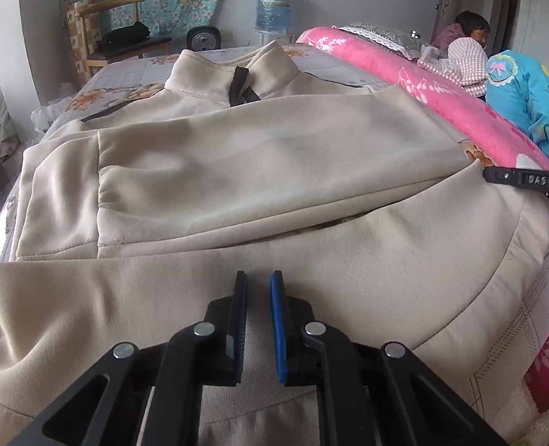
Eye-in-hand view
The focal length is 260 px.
From this vantage point, how far off is the beige jacket seen at [256, 167], in centimetres? Number only.
19.2
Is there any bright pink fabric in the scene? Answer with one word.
Yes
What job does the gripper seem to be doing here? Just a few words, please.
Folding a garment
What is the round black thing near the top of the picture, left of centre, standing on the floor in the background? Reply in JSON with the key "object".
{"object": "something that looks like a small fan or speaker"}
